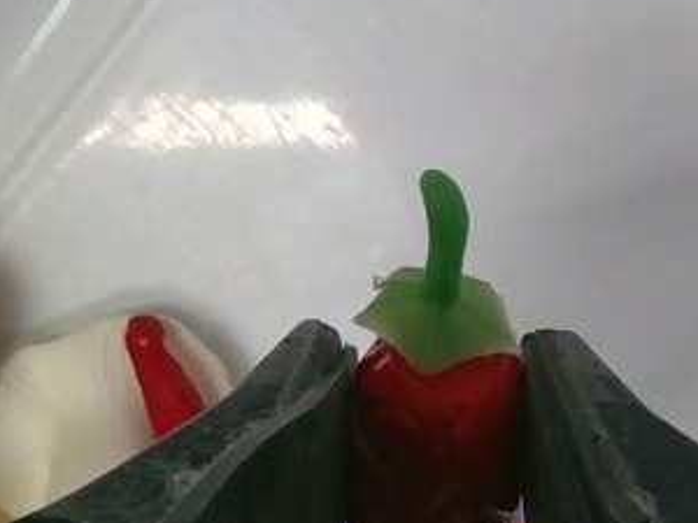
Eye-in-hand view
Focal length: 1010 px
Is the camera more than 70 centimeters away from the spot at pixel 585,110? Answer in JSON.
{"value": false}

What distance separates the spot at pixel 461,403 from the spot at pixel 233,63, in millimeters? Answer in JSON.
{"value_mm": 183}

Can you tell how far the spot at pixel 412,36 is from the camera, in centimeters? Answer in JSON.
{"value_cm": 27.9}

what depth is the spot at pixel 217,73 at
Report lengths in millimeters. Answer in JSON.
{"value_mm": 286}

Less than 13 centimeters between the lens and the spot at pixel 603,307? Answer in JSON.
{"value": false}

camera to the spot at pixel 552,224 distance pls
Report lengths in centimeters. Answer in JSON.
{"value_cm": 28.2}

